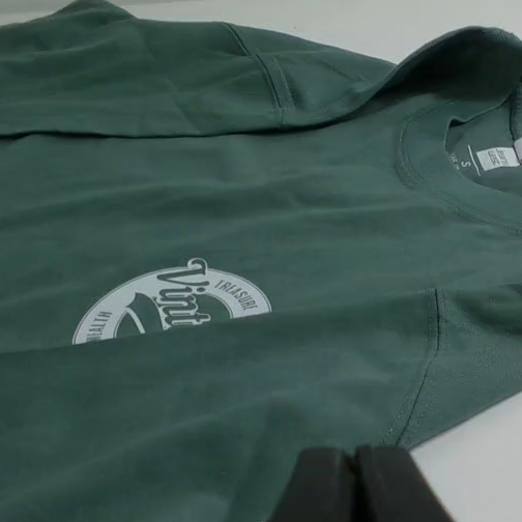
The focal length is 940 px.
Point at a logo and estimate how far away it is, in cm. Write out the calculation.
Pixel: (177, 297)
Edge pixels: (89, 310), (249, 282)
Apparent size = sqrt((249 - 89)^2 + (310 - 282)^2) = 162 px
Physical size ≈ 7.3 cm
Depth = focal length * physical size / apparent size = 940 * 7.3 / 162 = 42.4 cm
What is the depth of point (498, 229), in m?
0.473
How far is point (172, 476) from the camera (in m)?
0.341
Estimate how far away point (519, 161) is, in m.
0.530
